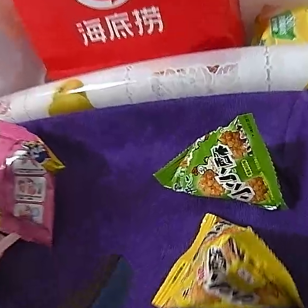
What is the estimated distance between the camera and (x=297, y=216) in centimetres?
19.4

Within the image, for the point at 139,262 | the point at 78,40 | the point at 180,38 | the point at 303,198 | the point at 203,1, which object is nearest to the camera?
the point at 303,198

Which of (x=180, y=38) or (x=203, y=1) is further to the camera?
(x=180, y=38)

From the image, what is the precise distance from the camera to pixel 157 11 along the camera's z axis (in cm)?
28.9

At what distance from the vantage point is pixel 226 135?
0.649ft

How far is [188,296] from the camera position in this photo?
0.546ft

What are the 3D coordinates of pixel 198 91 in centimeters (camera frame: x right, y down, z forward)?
(3.7, -5.3, 27.5)

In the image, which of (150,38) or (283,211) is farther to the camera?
(150,38)

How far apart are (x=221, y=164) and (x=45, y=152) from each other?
0.485 feet

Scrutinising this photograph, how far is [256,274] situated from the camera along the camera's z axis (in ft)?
0.466

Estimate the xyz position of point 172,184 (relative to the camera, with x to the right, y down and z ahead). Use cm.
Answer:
(1.3, 2.1, 23.0)

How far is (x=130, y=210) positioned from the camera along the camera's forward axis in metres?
0.255

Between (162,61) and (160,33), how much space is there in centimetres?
4.1

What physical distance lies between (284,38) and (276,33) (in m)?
0.010

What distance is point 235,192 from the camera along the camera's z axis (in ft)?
0.692

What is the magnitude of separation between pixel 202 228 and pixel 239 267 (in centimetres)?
7.5

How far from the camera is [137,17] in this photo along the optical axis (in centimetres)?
29.9
